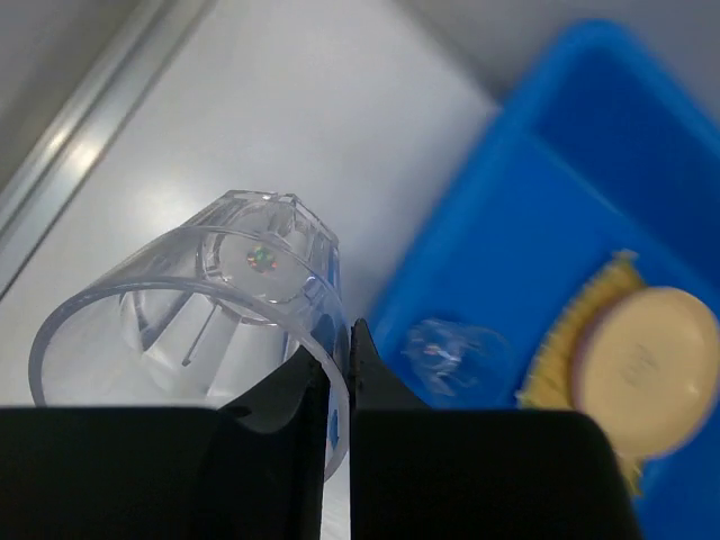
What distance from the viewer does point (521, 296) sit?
475 millimetres

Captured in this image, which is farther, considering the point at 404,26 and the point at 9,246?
the point at 404,26

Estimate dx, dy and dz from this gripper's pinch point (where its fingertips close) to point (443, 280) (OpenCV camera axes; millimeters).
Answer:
(92, -10, 305)

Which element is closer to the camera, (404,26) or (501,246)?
(404,26)

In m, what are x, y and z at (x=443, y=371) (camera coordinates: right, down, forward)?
(0.088, 0.103, 0.464)

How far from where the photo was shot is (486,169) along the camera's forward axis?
31.4 cm

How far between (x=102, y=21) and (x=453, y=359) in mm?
437

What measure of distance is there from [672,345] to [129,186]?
59.8 cm

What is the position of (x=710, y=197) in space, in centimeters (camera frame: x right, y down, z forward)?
(32.8, -7.2, 40.9)

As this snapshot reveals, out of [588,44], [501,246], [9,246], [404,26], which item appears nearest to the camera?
[588,44]

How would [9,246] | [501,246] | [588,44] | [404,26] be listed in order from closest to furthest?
[588,44] < [9,246] < [404,26] < [501,246]

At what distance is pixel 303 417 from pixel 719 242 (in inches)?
21.52

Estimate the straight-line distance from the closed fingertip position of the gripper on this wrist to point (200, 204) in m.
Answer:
0.295

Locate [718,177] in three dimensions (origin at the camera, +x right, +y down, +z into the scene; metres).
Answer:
(0.315, -0.085, 0.384)

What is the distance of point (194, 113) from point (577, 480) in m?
0.423

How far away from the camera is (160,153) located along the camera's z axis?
38.6cm

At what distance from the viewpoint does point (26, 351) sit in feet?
1.243

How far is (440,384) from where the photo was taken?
18.29 inches

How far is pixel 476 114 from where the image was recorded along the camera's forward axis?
44.5 centimetres

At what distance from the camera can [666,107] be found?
0.352 meters

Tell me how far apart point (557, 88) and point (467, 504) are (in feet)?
1.212

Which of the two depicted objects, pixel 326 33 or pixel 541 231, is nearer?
pixel 326 33

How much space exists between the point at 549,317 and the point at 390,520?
50.1 cm

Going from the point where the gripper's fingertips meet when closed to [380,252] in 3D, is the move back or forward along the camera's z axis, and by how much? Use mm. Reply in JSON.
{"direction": "forward", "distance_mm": 287}

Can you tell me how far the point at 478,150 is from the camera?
1.050 feet

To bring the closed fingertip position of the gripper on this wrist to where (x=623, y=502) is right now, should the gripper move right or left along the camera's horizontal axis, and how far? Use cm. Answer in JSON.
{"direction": "right", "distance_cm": 2.5}

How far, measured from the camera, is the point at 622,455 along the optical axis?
50.5 centimetres
